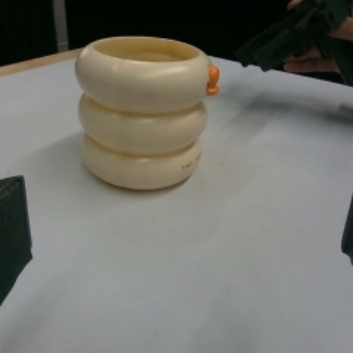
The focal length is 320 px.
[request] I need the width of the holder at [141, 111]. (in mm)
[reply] 97 mm wide.
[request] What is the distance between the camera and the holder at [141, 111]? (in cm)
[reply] Roughly 21.4 cm from the viewpoint.
